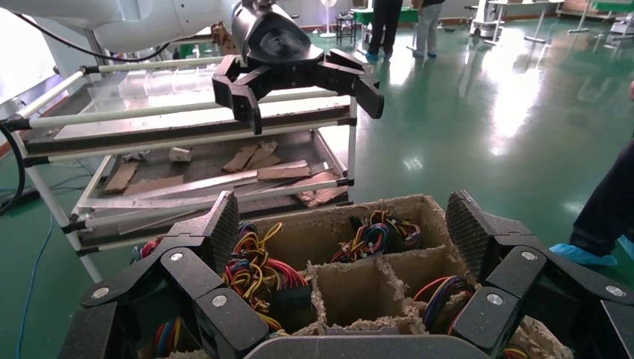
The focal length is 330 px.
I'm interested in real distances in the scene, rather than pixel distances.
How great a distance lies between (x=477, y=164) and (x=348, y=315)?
96.77 inches

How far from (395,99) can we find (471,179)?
172.0cm

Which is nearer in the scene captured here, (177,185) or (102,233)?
(102,233)

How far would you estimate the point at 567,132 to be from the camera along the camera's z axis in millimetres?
2992

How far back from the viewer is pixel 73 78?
1.341m

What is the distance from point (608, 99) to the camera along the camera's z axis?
3678 mm

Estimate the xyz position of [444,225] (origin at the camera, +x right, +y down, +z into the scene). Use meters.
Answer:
(0.169, 0.058, 0.442)

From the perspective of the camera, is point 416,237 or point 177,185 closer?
point 416,237

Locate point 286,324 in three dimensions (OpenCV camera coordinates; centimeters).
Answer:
(-3.9, 16.8, 38.3)

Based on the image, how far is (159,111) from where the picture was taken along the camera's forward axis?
1.001 meters

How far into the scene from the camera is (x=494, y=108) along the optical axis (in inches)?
137.94

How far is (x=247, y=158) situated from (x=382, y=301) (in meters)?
1.319

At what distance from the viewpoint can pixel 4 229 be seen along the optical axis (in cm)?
185.4

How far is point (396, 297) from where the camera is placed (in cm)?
37.9

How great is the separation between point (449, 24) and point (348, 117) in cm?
790.8

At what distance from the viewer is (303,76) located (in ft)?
1.091

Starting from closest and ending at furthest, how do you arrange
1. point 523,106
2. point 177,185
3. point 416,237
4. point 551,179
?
point 416,237, point 177,185, point 551,179, point 523,106

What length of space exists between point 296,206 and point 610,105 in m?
3.991

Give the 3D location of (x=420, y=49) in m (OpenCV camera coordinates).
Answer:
(1.719, -2.264, 5.539)

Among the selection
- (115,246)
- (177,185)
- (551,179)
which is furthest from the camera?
(551,179)

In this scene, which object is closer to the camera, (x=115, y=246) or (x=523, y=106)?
(x=115, y=246)

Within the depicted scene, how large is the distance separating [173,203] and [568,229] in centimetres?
218.5

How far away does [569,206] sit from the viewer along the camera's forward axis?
6.939ft
